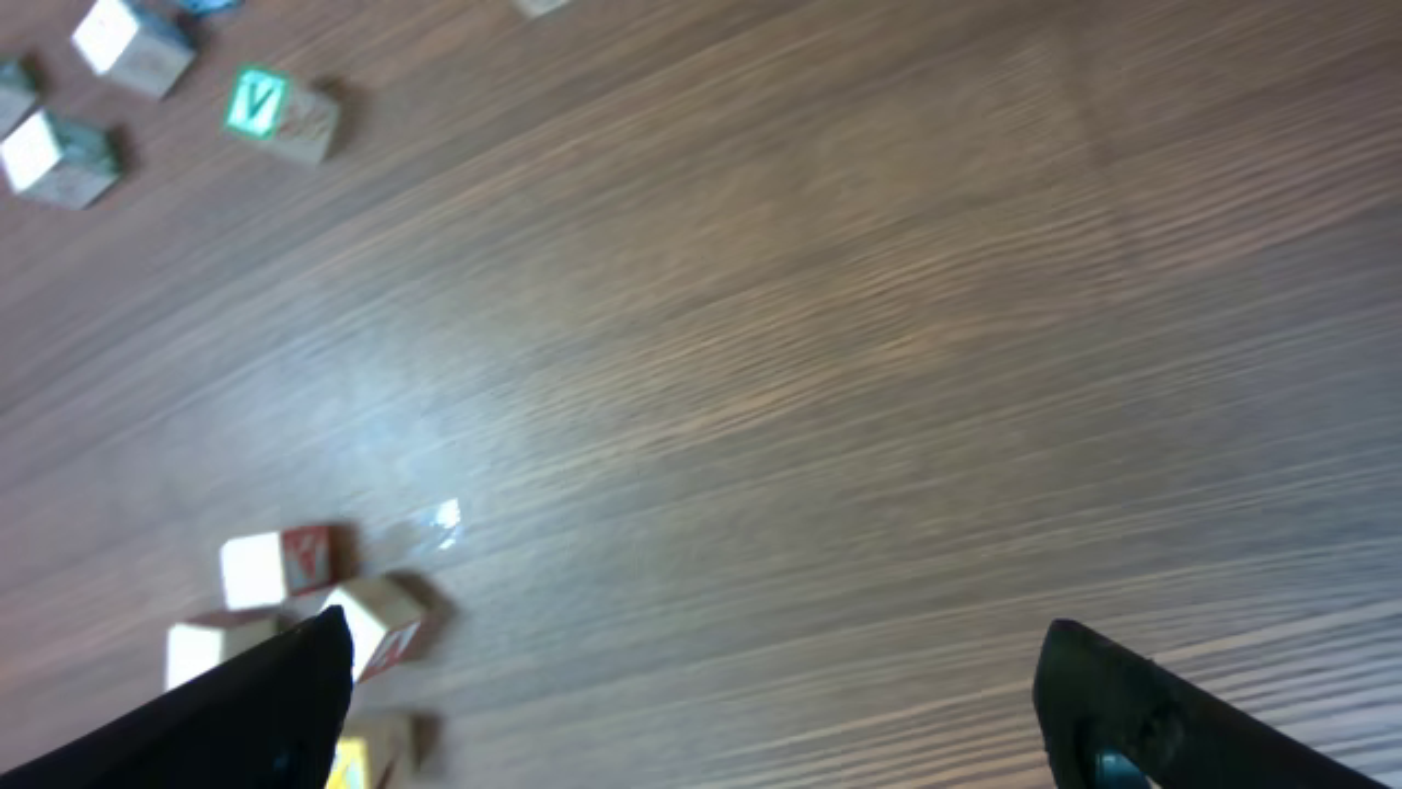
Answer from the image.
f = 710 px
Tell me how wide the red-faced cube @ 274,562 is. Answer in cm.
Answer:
Just about 2.8 cm.
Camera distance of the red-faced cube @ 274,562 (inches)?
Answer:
I'd estimate 11.8 in.
